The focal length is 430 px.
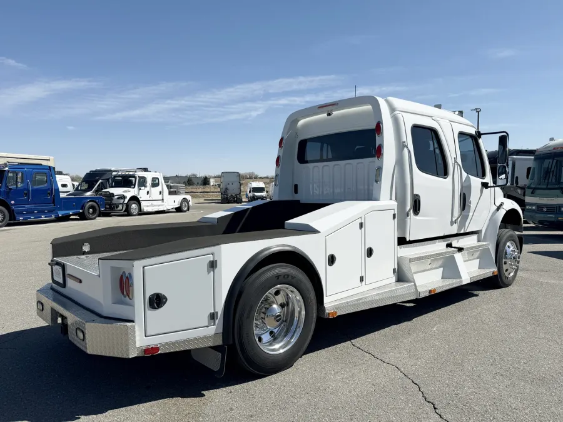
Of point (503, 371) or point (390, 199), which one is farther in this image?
point (390, 199)

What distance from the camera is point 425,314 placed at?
17.9 ft

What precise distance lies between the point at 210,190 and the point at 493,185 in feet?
192

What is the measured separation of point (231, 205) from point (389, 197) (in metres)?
28.7

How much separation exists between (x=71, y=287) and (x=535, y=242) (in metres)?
12.7

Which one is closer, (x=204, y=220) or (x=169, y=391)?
(x=169, y=391)

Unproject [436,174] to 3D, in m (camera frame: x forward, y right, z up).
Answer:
(5.56, 1.99, 0.47)

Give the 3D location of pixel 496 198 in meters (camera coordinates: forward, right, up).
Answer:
(6.78, 3.36, 0.20)

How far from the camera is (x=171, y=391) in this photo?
11.3ft

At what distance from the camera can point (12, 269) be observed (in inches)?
328

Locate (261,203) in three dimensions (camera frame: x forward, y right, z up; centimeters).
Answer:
(578, -27, 10)

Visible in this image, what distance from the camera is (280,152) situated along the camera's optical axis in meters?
6.21

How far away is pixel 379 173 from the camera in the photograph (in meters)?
4.85

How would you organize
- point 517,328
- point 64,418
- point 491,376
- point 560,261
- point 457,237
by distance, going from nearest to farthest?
point 64,418 → point 491,376 → point 517,328 → point 457,237 → point 560,261

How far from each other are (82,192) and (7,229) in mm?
6411

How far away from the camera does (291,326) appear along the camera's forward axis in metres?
3.85

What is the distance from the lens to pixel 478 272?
597 cm

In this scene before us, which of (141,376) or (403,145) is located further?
(403,145)

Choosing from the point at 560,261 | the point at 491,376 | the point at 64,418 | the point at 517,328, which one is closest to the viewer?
the point at 64,418

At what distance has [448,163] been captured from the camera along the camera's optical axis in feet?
18.8

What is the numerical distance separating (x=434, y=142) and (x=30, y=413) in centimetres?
512

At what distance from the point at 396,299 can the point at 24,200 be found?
1736 centimetres

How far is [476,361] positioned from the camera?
13.1 ft
